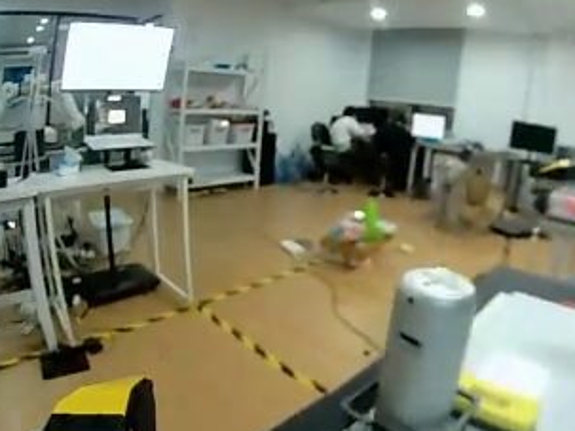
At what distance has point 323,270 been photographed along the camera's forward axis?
2.736m

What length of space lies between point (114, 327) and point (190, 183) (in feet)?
9.665

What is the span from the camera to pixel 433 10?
4223mm

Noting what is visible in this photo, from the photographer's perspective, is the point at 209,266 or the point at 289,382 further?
the point at 209,266

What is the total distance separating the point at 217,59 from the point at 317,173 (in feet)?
7.151

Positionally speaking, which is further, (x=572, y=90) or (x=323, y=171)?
(x=323, y=171)

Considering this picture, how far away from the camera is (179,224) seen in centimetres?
355.9

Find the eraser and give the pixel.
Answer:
[484,407]

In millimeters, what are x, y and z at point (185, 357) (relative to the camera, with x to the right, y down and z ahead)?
(-490, 628, 1711)

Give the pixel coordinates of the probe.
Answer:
(422,346)

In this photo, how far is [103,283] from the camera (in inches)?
87.86

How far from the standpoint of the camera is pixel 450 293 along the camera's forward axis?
0.205m

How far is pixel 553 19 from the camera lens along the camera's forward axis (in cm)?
344.8

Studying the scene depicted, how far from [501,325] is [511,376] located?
0.135 meters

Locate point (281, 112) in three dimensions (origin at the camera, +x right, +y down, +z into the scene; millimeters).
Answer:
(-113, -1398, 5441)

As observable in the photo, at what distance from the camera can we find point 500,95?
4.416 m

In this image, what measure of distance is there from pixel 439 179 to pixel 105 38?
319.5cm

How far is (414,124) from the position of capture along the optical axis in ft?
16.651

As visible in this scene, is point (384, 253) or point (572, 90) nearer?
point (384, 253)
